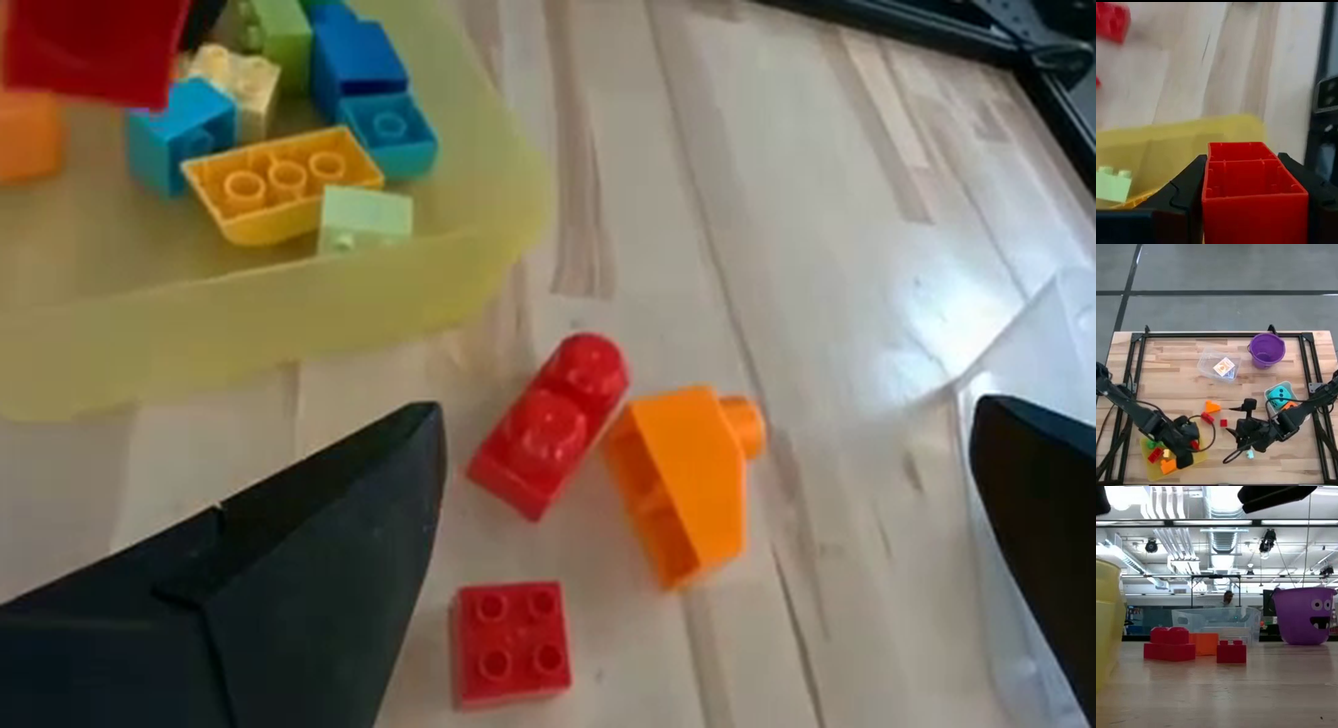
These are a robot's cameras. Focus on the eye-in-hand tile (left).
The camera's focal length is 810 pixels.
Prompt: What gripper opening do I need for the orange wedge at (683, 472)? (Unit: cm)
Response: 6.0 cm.

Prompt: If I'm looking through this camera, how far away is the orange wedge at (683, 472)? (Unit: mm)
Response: 281 mm.

